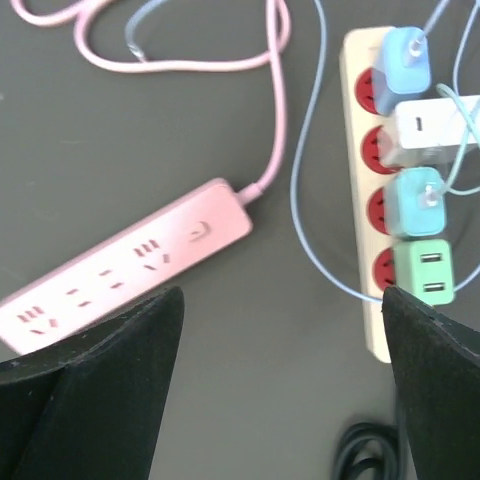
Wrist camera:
how far forward along the tool axis is the adapter at [415, 205] relative to the finger tips
Give it in centimeters. Reply in plain English. -> Along where the gripper points, the separation between its tips and the adapter at [415, 205] is 9.4cm.
The charger at [402, 75], left of the hand or right of it? Reply in plain English. -> The side of the gripper that the charger at [402, 75] is on is the right.
State the lateral offset of the adapter at [415, 205] with respect to the gripper tips. Give it in centimeters. Reply in plain English. -> The arm's lateral step to align the jaws with the adapter at [415, 205] is 8.1cm right.
How far does the charger at [402, 75] lie from the point of view of this shot? Give it in centimeters. Reply in plain English. -> The distance from the camera to the charger at [402, 75] is 24.4cm.
